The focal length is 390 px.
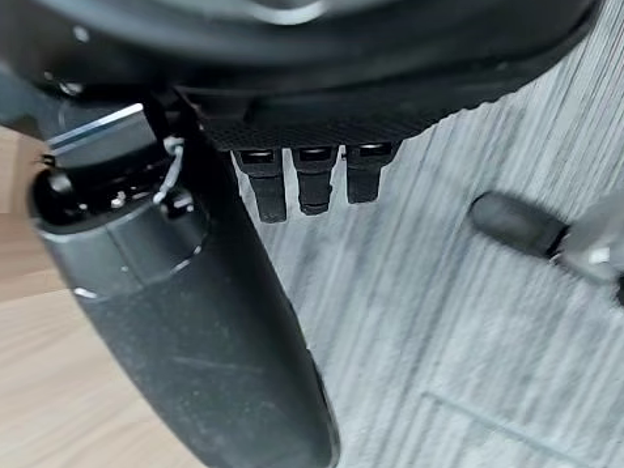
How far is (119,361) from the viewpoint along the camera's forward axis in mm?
69

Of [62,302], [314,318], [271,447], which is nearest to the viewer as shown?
[271,447]

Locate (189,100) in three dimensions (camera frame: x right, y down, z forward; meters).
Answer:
(-0.020, -0.021, 0.062)

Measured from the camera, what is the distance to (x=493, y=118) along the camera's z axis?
1.887ft

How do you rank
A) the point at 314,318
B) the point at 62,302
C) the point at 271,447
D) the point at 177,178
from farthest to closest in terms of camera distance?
the point at 314,318, the point at 62,302, the point at 271,447, the point at 177,178

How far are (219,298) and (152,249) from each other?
0.015 meters

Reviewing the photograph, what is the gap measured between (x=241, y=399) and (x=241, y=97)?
5.4 centimetres

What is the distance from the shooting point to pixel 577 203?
55.6cm

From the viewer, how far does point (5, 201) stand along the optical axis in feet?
2.336

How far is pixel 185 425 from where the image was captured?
7.5 cm

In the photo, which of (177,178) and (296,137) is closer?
(177,178)

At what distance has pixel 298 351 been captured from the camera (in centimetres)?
8.5

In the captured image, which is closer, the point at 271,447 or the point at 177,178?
the point at 177,178

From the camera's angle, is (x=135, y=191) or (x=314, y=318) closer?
(x=135, y=191)

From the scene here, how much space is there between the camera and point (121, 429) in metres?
0.421

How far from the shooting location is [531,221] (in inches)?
21.80

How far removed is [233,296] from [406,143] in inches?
22.55

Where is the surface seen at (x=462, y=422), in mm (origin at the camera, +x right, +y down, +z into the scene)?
(220, 281, 608)

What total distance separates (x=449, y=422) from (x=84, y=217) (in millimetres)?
667

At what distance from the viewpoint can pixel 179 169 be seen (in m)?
0.060

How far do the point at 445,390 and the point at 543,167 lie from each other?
1.119ft

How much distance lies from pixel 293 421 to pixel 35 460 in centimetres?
40.4

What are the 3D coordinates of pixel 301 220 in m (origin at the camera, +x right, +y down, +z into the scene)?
(-0.020, -0.023, 0.653)
